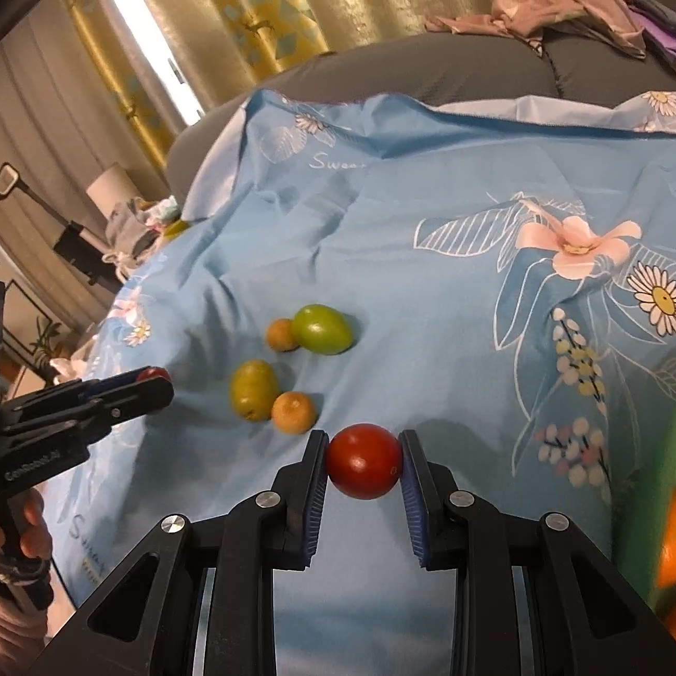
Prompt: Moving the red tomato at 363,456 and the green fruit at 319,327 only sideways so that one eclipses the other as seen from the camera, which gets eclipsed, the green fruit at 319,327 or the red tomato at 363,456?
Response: The green fruit

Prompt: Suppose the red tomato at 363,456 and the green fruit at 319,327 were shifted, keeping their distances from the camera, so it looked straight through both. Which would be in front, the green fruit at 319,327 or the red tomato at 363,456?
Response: The red tomato

